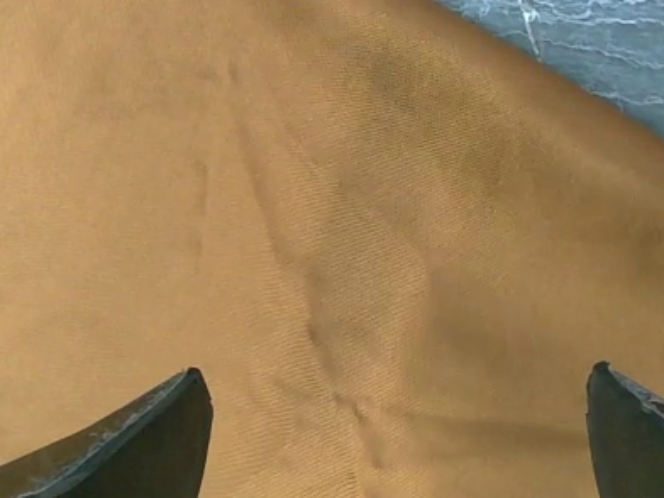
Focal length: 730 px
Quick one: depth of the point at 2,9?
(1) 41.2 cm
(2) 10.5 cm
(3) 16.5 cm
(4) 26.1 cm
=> 4
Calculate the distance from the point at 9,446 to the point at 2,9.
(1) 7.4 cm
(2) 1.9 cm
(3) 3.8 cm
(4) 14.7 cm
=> 4
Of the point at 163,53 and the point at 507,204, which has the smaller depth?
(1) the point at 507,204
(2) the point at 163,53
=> 1
